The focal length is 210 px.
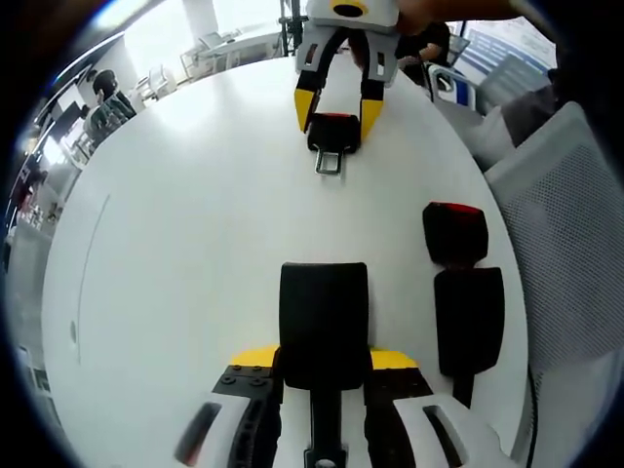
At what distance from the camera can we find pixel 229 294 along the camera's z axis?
5.59 inches

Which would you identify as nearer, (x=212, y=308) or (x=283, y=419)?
(x=283, y=419)

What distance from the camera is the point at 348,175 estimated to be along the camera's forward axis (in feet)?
0.59

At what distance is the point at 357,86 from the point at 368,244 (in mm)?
281

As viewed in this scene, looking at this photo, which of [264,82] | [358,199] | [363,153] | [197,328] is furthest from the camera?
[264,82]

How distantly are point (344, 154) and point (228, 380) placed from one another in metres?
0.20

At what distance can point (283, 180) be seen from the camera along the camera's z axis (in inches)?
7.04

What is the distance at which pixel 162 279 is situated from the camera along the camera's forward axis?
14.7 centimetres

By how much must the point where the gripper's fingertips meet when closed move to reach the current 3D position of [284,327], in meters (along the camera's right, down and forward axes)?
(-0.023, -0.016, -0.013)

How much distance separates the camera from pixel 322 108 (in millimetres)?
226

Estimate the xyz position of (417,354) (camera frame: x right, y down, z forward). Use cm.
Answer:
(6.9, 7.6, 12.1)

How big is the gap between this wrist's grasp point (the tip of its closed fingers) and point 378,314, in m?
0.04

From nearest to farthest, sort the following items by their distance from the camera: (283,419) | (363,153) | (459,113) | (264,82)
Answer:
(283,419), (363,153), (264,82), (459,113)

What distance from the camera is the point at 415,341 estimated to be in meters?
0.12

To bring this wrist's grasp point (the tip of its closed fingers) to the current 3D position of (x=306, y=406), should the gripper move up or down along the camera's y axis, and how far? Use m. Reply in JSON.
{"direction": "down", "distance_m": 0.050}

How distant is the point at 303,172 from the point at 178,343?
188 mm

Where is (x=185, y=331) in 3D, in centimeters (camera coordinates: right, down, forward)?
(-10.9, 6.8, 13.1)

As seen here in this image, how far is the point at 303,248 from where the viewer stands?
0.15m

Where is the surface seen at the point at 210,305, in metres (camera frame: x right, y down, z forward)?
(-0.085, 0.045, 0.139)

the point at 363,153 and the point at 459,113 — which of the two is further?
the point at 459,113

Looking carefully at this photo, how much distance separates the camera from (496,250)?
14.7cm

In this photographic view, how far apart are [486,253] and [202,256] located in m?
0.23

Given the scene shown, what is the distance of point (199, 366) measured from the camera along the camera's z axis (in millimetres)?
120

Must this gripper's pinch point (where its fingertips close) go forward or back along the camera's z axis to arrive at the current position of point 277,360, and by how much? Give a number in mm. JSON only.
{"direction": "back", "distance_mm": 27}

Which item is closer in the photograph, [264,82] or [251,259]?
[251,259]

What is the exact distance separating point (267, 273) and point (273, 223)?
0.135 feet

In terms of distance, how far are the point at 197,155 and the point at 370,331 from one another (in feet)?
0.86
